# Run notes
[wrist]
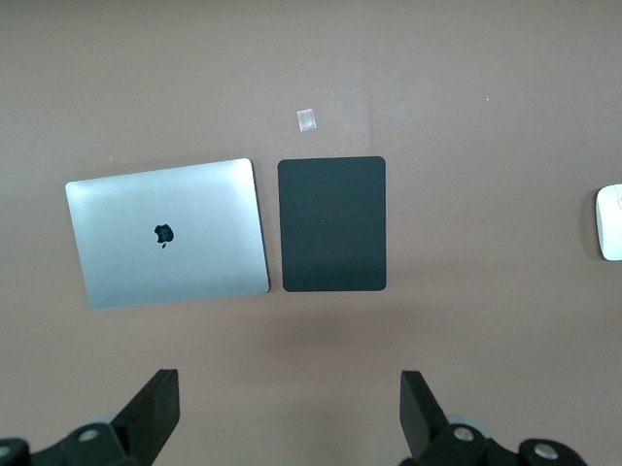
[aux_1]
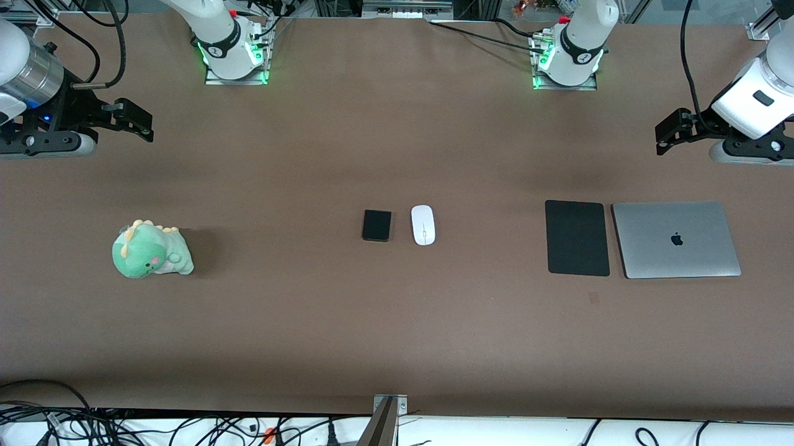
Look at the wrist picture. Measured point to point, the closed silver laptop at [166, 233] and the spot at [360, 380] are 39.4 cm apart.
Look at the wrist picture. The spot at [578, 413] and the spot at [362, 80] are 62.8 cm apart.
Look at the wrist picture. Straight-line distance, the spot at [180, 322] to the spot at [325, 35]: 50.5 cm.
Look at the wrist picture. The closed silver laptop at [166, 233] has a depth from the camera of 59.5 cm.
